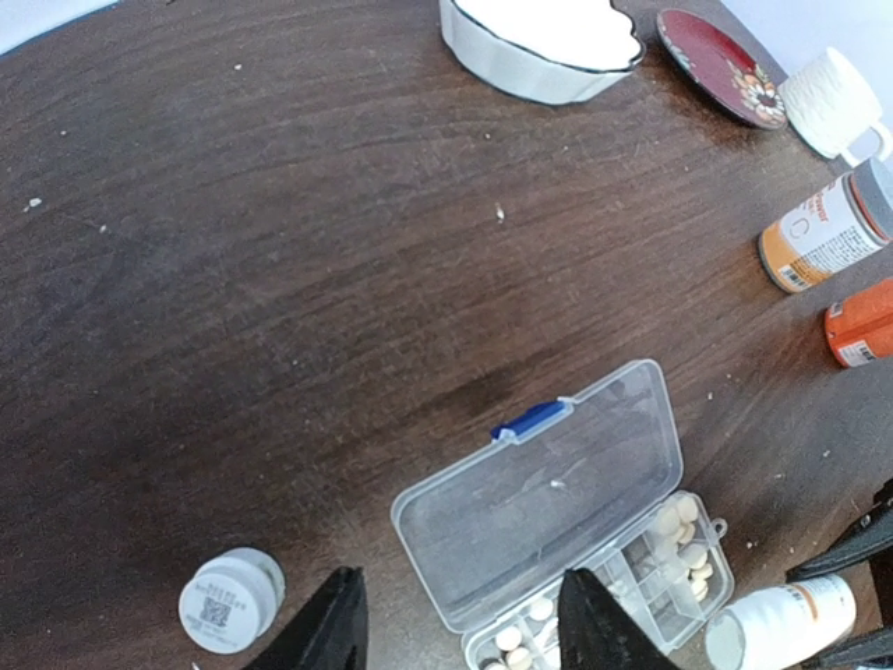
### Suppose the small bottle located at (844, 224) is slid to the left in the camera's view while the gripper stays still. Relative to the gripper, is the small bottle located at (844, 224) moving toward it or away from it?
toward it

### Would it be incorrect to say the small bottle located at (844, 224) sits farther from the lens than the white bottle located at (776, 627)?
no

